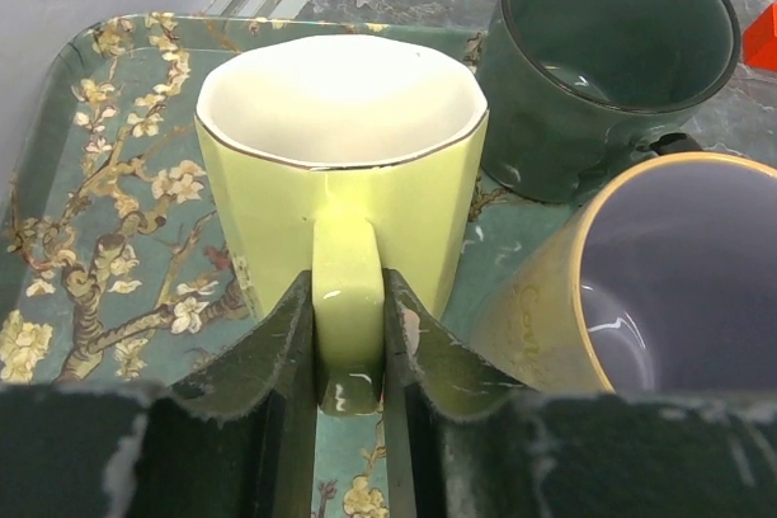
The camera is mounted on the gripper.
Q1. I need the dark green mug at (612, 41) at the cream mug at (343, 117). Do I move it left or right in the picture?
A1. left

Q2. compared to the dark green mug at (612, 41), is the cream mug at (343, 117) closer to or farther from the camera?
A2. closer

Q3. If the robot picked up the flowered tray at (104, 301) and carried it to the cream mug at (343, 117), would that object end up farther from the camera or closer to it than where it started?
A3. closer

